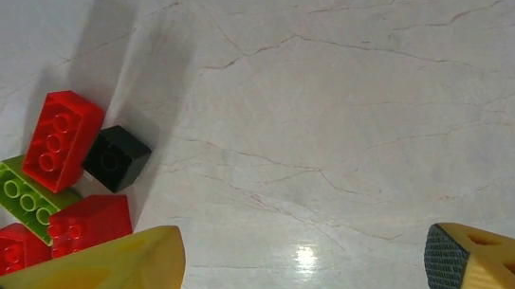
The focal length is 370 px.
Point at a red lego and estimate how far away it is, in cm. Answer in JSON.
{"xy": [70, 121], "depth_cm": 24.9}
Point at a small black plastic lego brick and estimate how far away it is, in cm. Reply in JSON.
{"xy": [117, 159], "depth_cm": 24.4}
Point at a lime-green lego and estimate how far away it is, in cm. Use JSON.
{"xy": [24, 197], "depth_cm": 26.8}
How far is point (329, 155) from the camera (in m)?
0.24
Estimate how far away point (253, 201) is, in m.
0.25
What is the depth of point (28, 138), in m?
0.28
